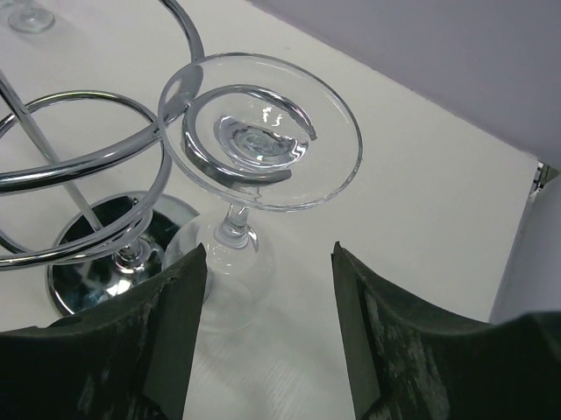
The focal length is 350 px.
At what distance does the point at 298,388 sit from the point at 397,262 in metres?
0.164

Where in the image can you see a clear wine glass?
(264,131)

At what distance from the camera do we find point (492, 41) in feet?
1.401

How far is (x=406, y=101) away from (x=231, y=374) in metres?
0.441

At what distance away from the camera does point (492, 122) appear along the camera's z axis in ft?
1.614

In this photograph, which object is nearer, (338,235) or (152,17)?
(338,235)

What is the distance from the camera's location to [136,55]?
47.2 centimetres

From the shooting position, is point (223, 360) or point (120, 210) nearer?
point (223, 360)

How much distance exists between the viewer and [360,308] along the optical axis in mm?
95

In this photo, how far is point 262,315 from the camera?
0.315 metres

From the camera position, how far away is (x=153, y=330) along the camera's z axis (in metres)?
0.088

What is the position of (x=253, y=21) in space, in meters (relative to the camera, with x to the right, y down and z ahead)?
(-0.048, -0.312, 0.560)

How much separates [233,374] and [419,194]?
293 millimetres

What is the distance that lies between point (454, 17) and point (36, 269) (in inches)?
21.57

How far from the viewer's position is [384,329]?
74 millimetres

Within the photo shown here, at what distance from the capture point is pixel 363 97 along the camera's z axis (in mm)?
500

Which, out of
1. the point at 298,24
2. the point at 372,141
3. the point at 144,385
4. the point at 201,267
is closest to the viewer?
the point at 144,385

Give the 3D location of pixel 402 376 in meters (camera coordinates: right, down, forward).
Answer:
(0.022, 0.030, 0.063)
